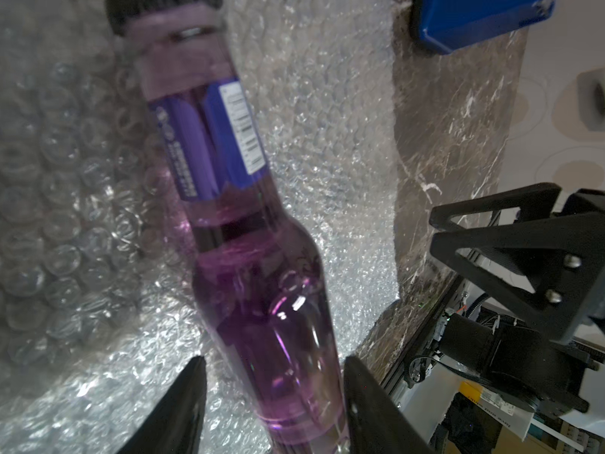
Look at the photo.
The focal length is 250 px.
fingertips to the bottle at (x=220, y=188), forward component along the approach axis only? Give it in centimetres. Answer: The bottle at (x=220, y=188) is 0.7 centimetres ahead.
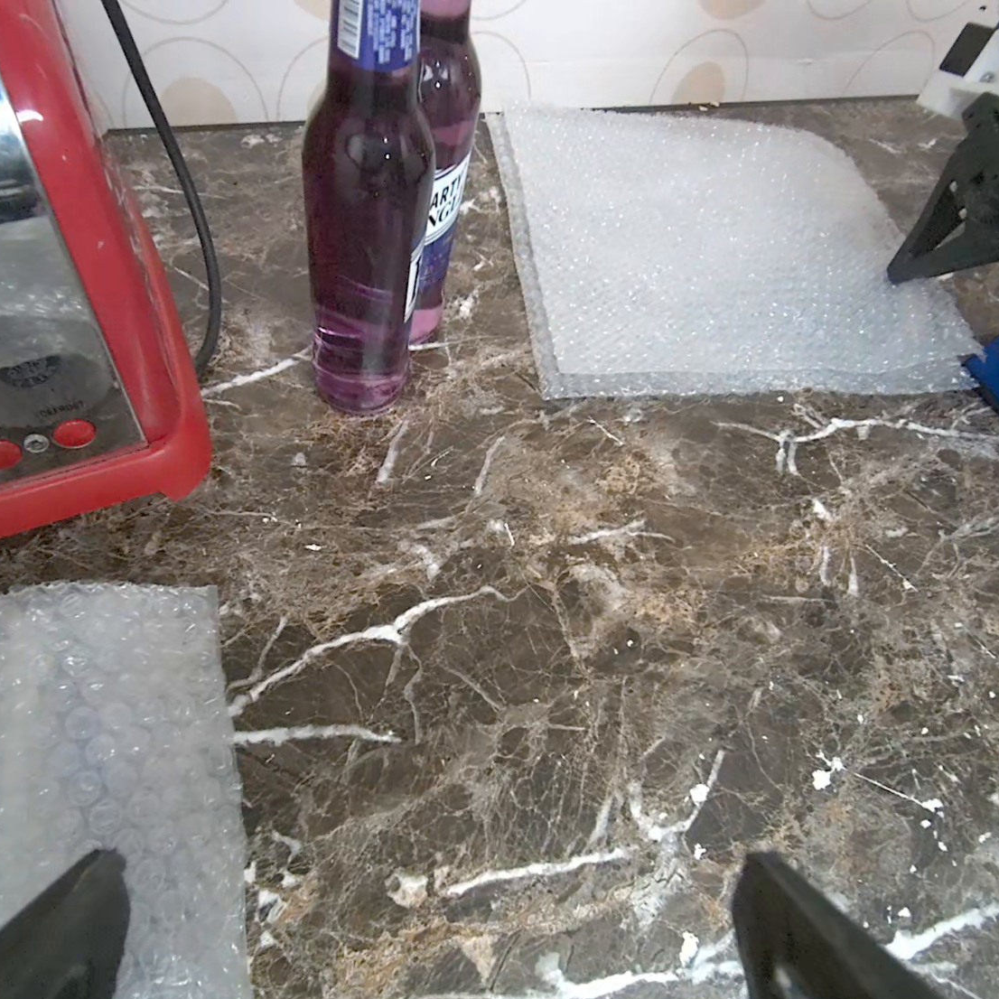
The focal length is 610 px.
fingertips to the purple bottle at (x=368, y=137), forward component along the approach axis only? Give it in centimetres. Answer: The purple bottle at (x=368, y=137) is 19.8 centimetres ahead.
